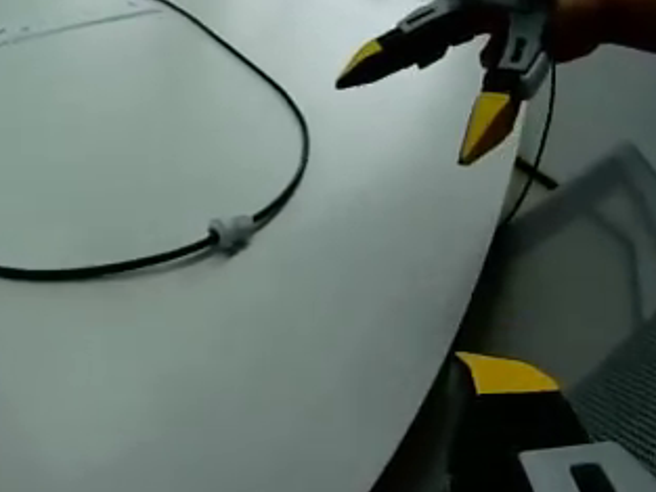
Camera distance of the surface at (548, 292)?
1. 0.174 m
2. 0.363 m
2
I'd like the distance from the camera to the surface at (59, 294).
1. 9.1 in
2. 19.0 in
1
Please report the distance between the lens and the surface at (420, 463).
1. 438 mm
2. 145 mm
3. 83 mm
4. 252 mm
4
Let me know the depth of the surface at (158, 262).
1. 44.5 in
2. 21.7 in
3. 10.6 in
3
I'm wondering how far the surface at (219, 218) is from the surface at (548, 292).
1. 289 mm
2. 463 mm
1
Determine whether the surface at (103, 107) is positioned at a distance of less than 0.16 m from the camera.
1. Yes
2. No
2
